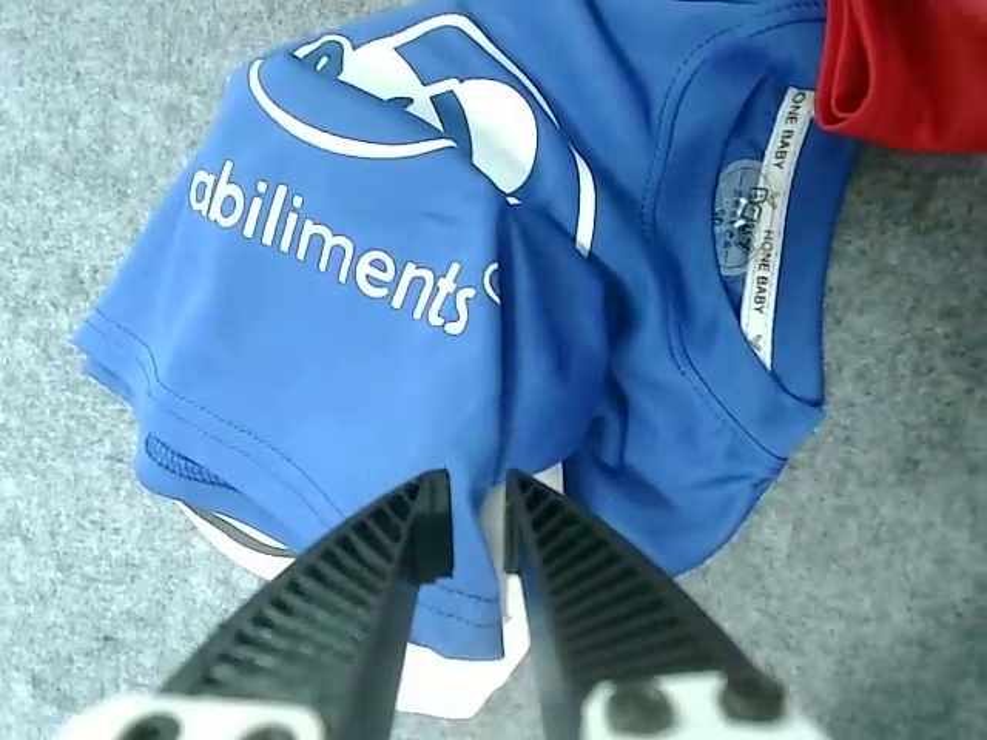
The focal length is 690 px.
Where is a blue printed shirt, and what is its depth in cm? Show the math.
Location: (355, 355)
Edge pixels: (268, 52), (766, 484)
Apparent size = sqrt((766 - 268)**2 + (484 - 52)**2) = 659 px
Real size ~ 21.7 cm
Depth = focal length * real size / apparent size = 690 * 21.7 / 659 = 22.7 cm
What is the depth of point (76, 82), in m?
0.277
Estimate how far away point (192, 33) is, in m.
0.266
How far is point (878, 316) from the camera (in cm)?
23.2
